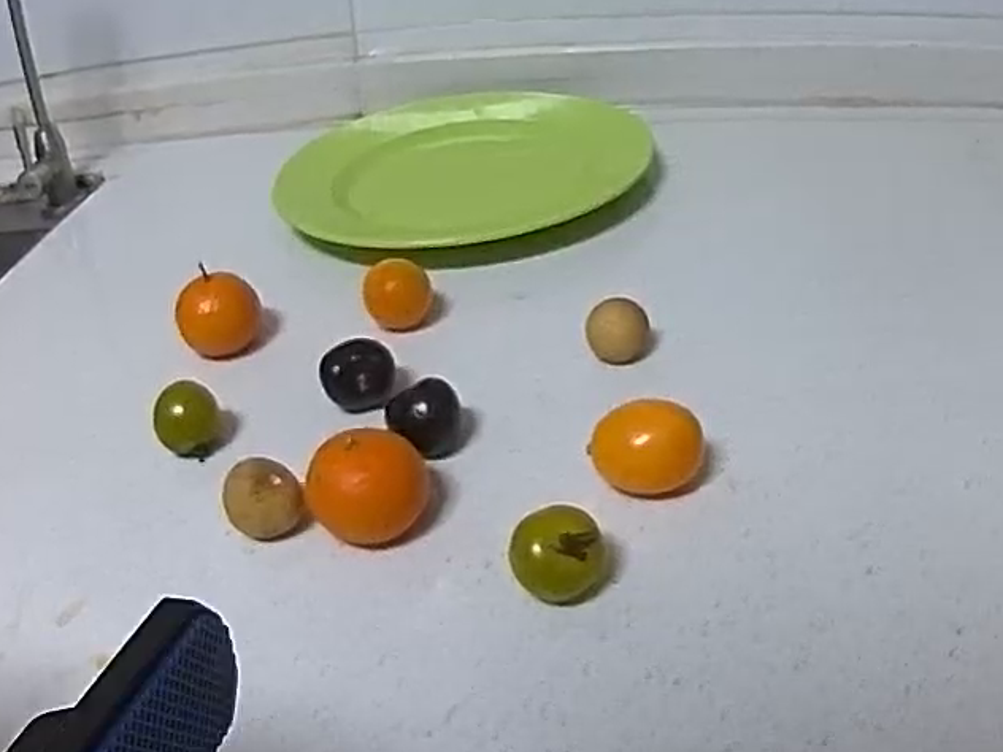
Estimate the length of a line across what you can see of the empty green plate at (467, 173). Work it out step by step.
Physical span ≈ 21.8 cm
Opposite edges: (270, 202), (657, 150)
Apparent span = √((657 - 270)² + (202 - 150)²) = 390 px
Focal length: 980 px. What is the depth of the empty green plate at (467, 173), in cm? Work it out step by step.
Depth = focal length × physical span / apparent span = 980 × 21.8 / 390 = 54.8 cm
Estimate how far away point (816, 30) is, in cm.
64.1
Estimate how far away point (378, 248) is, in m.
0.46
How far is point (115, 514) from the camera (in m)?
0.33
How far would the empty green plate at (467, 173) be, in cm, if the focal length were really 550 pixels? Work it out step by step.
Depth = focal length × physical span / apparent span = 550 × 21.8 / 390 = 30.7 cm
